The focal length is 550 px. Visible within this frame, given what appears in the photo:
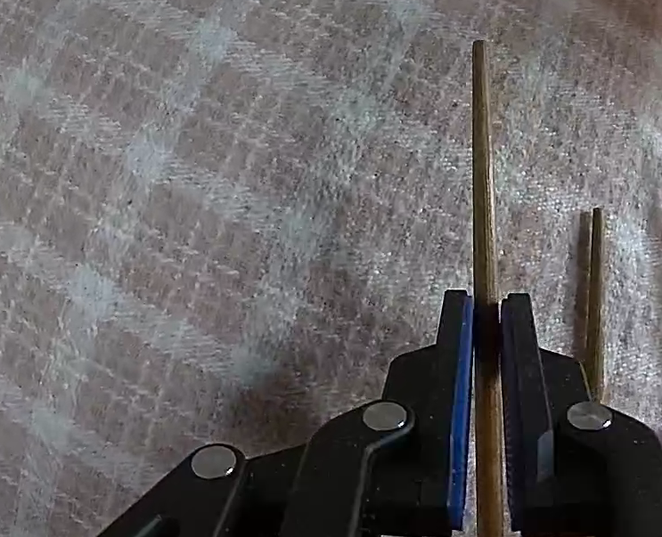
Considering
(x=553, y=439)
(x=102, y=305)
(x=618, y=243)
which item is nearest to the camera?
(x=553, y=439)

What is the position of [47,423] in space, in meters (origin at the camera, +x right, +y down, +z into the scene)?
(-0.080, 0.044, 0.132)

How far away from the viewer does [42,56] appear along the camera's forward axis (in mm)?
141

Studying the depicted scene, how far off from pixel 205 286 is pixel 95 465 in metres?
0.060

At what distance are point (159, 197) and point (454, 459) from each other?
103mm

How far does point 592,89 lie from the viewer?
16.3 centimetres

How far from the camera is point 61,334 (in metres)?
0.136

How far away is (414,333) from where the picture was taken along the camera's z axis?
14.8 cm

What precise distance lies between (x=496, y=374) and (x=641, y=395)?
0.078 meters

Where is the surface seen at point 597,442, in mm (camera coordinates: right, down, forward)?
(36, 26, 69)

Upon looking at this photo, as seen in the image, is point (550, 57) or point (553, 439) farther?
point (550, 57)

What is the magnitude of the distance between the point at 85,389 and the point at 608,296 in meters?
0.156

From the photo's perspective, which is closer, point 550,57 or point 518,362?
point 518,362

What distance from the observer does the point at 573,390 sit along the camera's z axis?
84 mm

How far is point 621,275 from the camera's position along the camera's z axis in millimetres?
157

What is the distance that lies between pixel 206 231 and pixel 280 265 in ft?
0.071

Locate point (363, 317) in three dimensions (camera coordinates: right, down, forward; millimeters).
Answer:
(8, 13, 147)

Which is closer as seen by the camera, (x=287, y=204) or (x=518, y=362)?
(x=518, y=362)

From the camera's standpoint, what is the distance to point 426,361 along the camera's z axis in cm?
9.7

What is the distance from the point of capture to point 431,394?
3.48 inches

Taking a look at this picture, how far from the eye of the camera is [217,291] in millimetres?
142

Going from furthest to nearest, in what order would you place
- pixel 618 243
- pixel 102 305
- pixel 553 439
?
pixel 618 243 → pixel 102 305 → pixel 553 439

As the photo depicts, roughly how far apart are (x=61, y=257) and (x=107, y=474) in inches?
2.26
